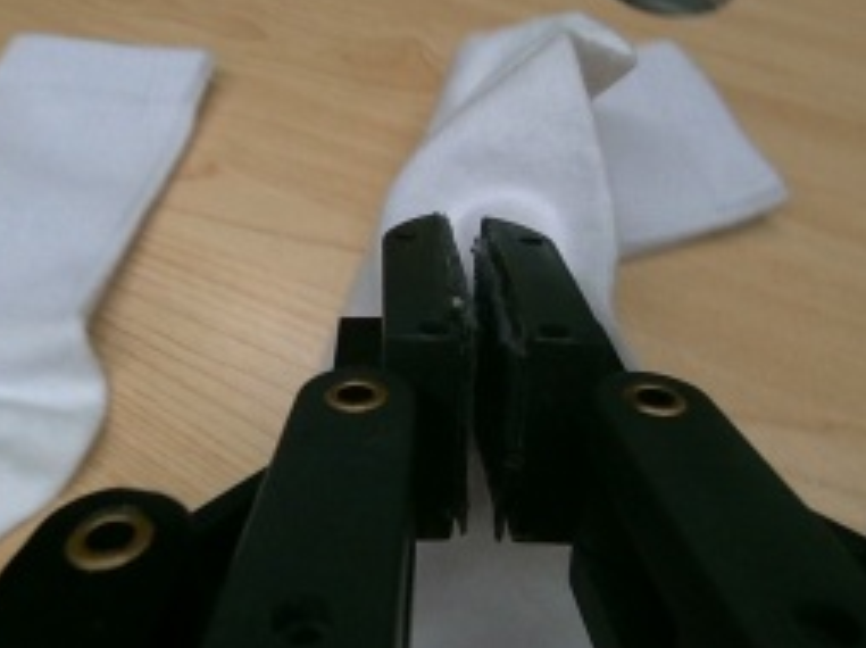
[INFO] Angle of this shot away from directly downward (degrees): 31
